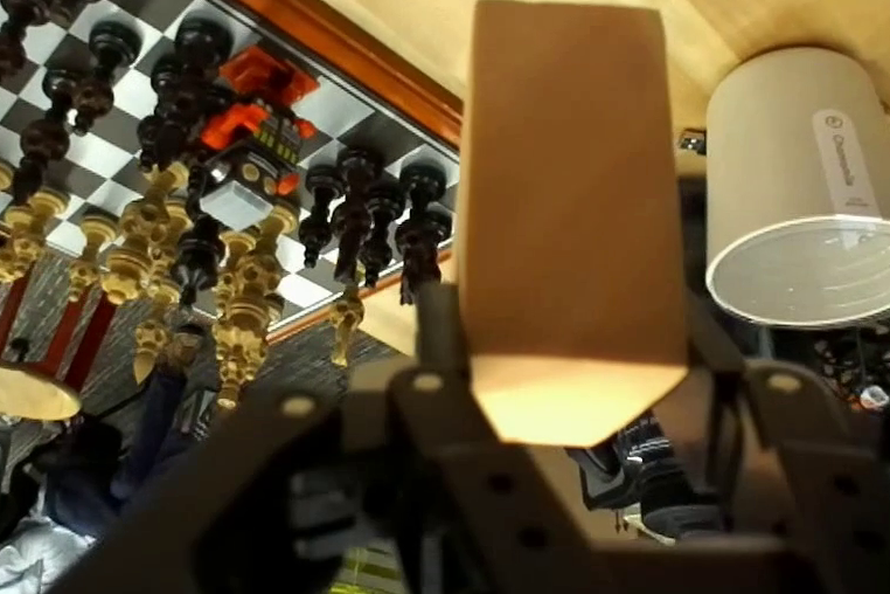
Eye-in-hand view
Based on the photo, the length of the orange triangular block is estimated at 87 millimetres.
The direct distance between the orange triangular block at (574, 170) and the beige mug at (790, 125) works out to 312 millimetres.
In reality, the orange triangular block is 40 millimetres wide.
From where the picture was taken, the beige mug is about 421 millimetres away.
